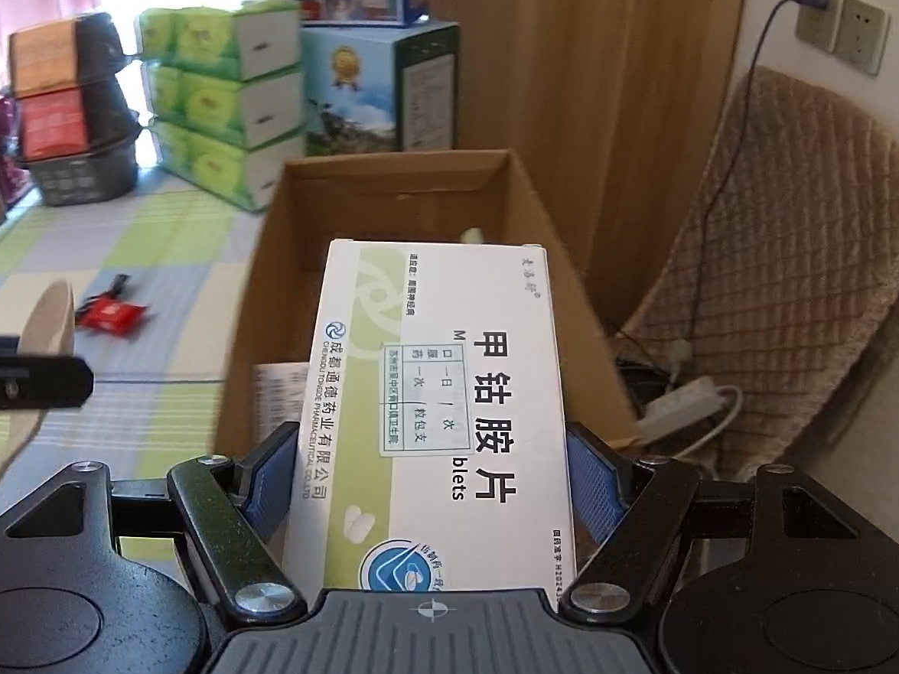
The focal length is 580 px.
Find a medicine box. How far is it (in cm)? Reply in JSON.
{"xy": [431, 475], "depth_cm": 12.5}
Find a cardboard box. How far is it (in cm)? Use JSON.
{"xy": [384, 195], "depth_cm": 52.5}
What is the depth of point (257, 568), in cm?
6.3
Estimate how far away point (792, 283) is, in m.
0.622
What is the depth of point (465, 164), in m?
0.512
